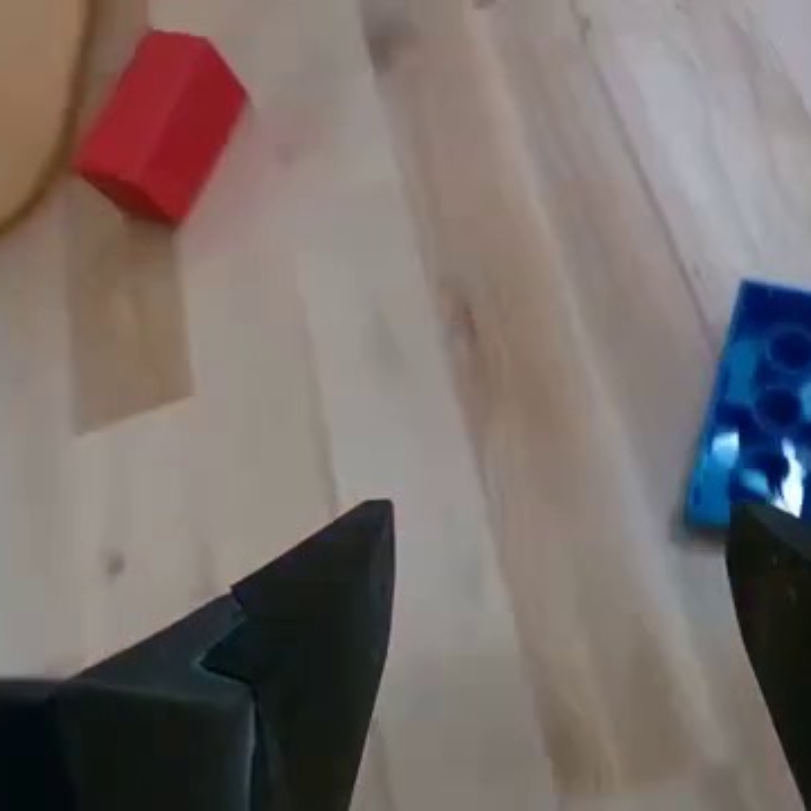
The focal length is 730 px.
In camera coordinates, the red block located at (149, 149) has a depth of 248 mm.
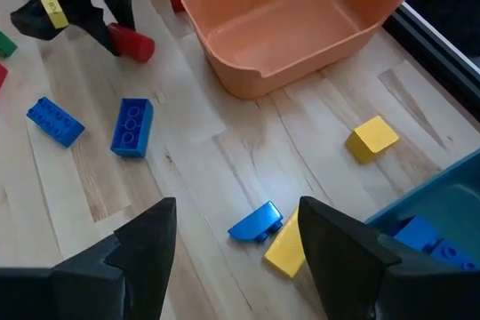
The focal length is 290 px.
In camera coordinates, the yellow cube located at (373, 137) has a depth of 270 mm.
